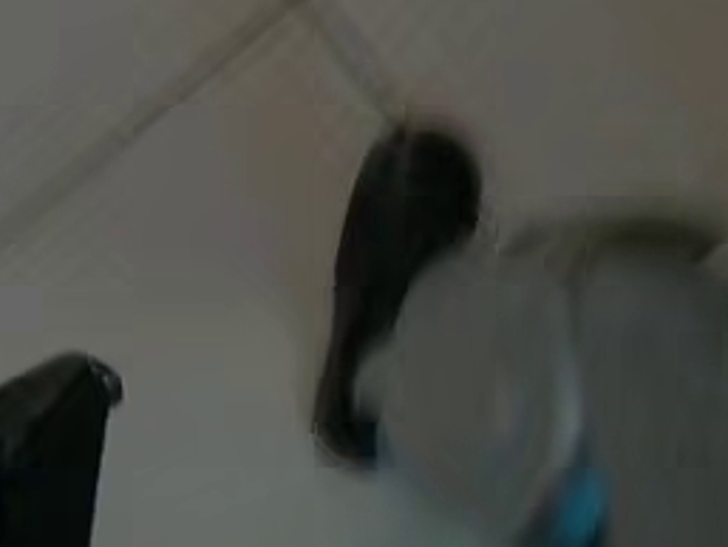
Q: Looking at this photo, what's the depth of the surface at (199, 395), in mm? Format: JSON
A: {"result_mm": 665}
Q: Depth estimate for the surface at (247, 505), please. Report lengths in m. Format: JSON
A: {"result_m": 0.673}
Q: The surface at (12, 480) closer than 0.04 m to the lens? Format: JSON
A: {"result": false}
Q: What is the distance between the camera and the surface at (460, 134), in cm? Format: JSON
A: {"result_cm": 66.0}
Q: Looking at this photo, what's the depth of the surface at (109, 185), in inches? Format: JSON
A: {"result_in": 25.4}
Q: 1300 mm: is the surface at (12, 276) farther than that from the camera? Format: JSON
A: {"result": false}
